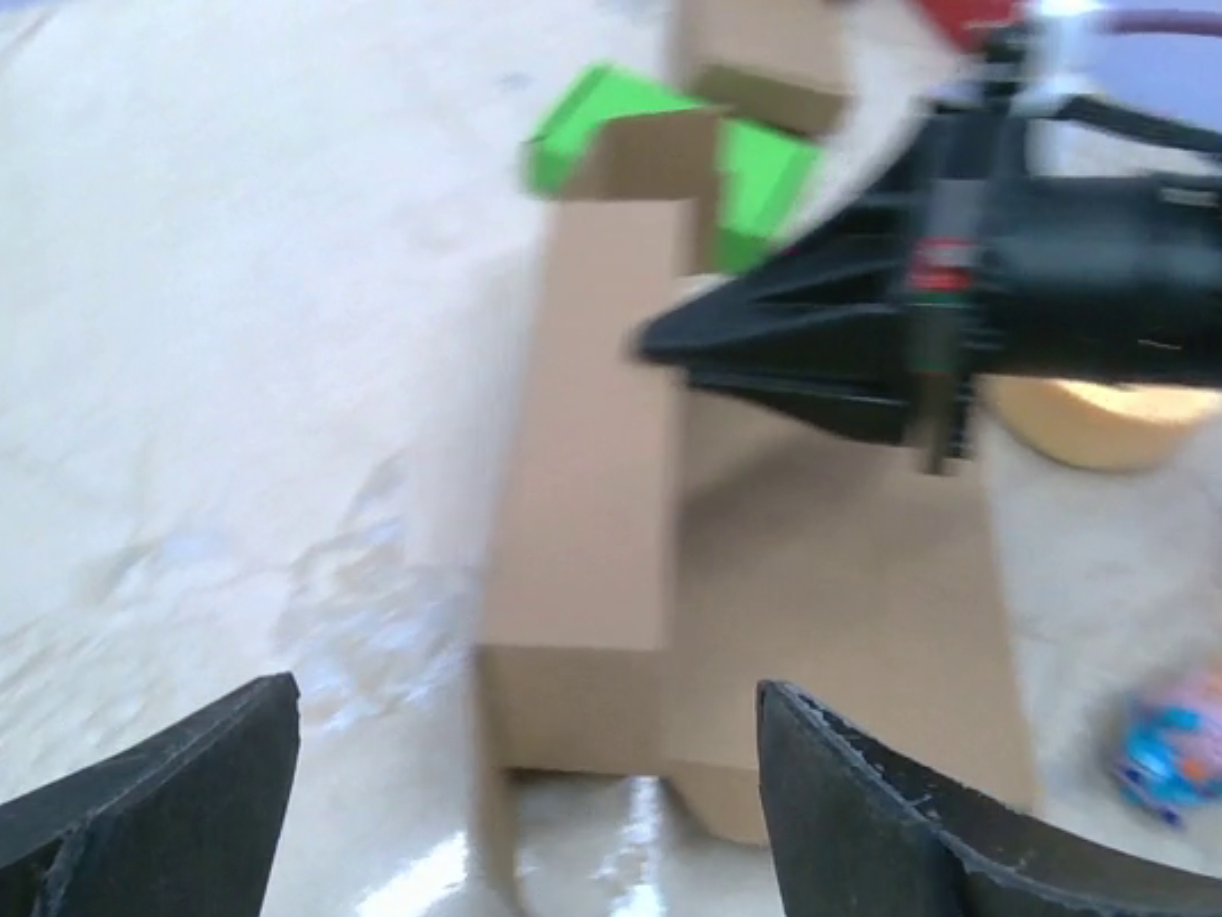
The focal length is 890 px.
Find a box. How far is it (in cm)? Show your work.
Location: (769, 58)
Edge pixels: (669, 69), (849, 69)
Apparent size = 849 - 669 = 180 px
Actual size: about 9.8 cm
Depth = focal length * actual size / apparent size = 890 * 9.8 / 180 = 48.5 cm
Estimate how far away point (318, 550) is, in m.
0.341
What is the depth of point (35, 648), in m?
0.309
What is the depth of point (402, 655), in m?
0.325
